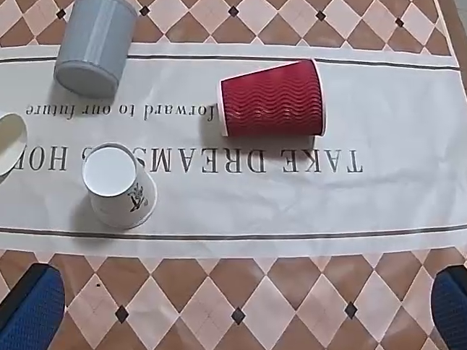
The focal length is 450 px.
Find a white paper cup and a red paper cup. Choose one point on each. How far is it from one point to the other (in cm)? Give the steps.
White paper cup: at (116, 187), depth ≈ 38.9 cm
Red paper cup: at (271, 102), depth ≈ 45.9 cm
Gap across the image ≈ 16.4 cm
Depth gap = 45.9 − 38.9 = 7.0 cm
Total distance = √(gap across the image² + depth gap²) = √(16.4² + 7.0²) = 17.8 cm
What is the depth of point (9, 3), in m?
0.57
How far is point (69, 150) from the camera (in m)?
0.49
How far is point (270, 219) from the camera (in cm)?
47.8
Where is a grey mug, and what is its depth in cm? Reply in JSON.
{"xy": [95, 41], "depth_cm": 46.0}
